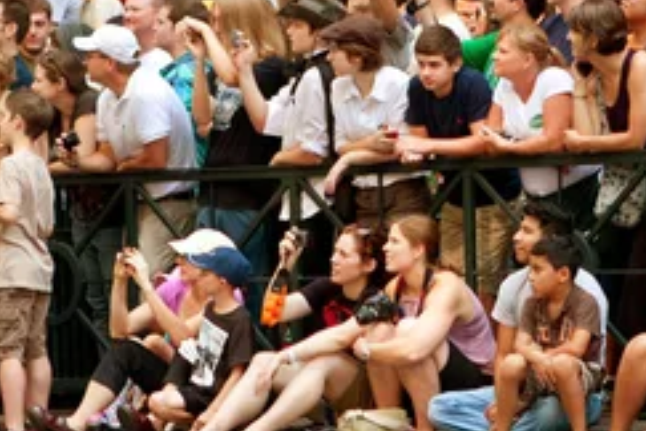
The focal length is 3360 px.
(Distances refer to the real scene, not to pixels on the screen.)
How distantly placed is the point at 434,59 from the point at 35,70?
2.94 meters

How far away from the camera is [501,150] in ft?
50.8

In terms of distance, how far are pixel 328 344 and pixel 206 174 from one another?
1.69 meters

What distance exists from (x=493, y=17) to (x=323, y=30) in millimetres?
1432

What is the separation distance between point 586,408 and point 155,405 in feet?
7.32

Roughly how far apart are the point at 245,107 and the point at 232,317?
1.53 metres

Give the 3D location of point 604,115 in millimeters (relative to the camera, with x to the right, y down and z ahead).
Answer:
(1305, -462, 15534)

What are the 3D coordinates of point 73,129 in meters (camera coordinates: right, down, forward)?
(-1.30, -0.45, 17.49)

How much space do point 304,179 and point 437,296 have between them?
1427 mm

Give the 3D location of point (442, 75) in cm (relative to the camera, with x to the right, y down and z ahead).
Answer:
(56, -65, 1567)

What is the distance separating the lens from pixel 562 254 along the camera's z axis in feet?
47.7

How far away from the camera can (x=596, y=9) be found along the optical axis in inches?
602

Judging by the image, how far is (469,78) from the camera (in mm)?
15811

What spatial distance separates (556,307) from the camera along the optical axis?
14.7m

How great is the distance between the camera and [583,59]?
51.0 feet

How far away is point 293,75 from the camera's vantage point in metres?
16.8

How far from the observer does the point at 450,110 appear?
15.8 metres

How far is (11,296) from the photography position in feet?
53.7
